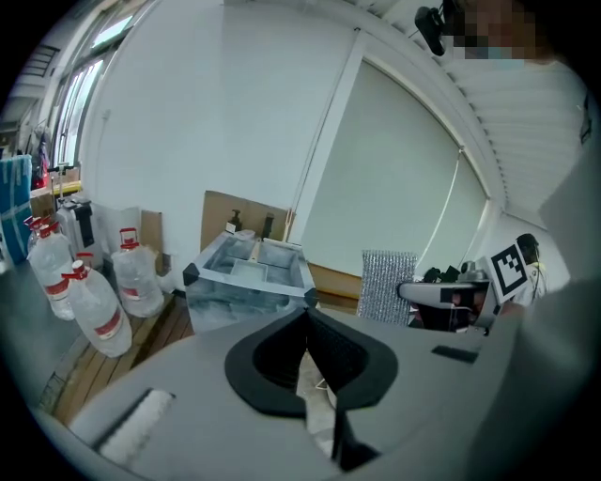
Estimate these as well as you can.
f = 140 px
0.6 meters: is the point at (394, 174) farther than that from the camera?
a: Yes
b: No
a
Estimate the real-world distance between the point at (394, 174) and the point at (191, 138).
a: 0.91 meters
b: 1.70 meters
b
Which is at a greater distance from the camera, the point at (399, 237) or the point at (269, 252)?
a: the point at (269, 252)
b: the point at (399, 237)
b
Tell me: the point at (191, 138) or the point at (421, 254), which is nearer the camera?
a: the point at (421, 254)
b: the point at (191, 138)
b
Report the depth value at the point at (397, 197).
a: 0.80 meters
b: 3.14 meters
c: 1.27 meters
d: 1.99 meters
c
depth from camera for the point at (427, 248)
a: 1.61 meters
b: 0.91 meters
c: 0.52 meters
a
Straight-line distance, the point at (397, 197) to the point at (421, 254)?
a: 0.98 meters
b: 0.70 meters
a
